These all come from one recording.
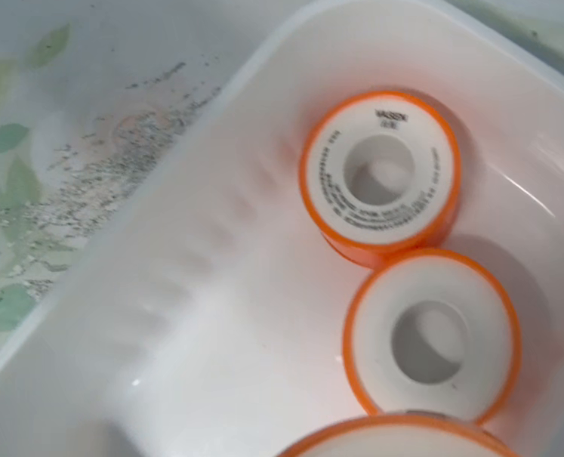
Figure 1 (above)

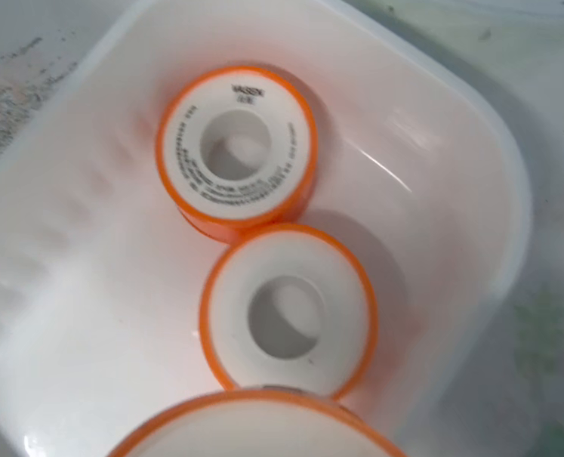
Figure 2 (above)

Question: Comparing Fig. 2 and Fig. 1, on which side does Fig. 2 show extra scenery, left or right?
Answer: Right.

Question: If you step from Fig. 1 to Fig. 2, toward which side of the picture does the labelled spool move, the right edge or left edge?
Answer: Left edge.

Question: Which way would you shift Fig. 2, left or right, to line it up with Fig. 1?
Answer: Right.

